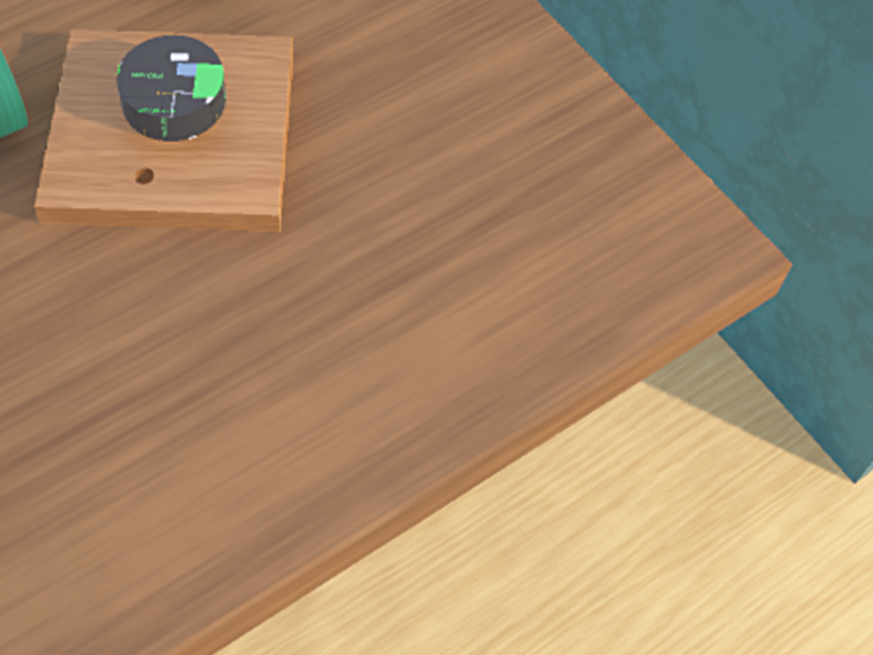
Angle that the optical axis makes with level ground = 61 degrees
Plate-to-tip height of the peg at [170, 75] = 0.018 m
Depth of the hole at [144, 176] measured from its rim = 0.008 m
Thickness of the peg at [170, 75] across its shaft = 0.047 m
